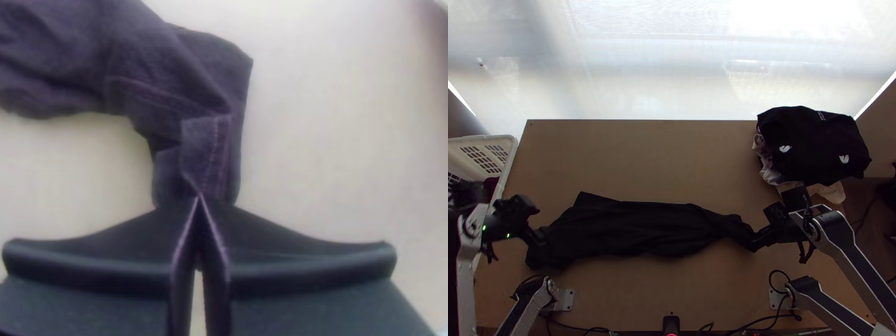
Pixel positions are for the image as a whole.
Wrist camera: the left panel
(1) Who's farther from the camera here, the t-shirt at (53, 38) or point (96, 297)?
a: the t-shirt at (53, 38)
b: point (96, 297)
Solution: a
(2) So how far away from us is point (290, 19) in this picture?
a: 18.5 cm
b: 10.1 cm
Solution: a
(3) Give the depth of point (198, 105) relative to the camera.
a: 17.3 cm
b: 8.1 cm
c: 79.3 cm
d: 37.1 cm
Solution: a
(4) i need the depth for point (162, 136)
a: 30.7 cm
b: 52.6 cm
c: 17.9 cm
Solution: c
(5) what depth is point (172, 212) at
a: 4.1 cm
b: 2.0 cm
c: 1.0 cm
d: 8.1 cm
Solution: d
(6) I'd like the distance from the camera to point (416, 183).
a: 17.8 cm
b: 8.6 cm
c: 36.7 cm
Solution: a
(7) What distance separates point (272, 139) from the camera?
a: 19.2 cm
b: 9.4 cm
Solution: a
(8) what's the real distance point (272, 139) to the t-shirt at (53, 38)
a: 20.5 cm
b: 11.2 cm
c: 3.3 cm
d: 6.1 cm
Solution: a
